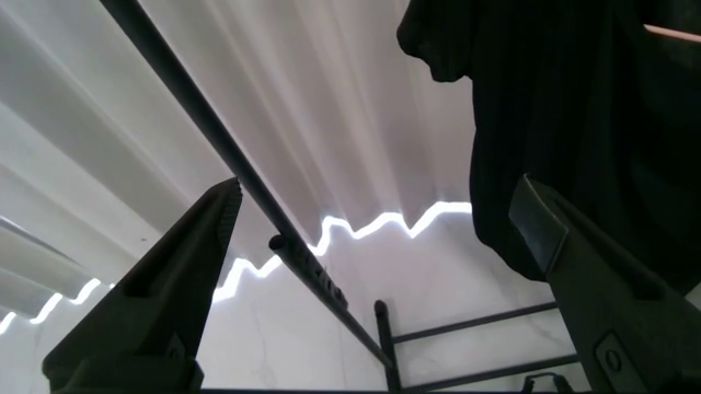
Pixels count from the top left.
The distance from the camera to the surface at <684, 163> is 13.0 in.
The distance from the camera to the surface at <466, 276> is 42.9 in.
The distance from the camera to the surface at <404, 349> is 40.3 in.
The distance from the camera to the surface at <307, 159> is 43.0 in.
